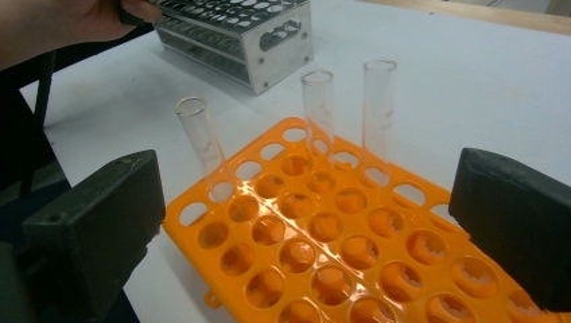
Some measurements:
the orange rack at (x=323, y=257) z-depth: 0.15 m
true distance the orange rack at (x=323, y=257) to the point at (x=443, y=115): 0.20 m
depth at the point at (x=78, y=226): 0.06 m
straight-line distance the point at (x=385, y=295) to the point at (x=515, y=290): 0.05 m
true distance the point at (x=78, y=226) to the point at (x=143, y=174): 0.02 m
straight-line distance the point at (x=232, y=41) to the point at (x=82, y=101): 0.24 m
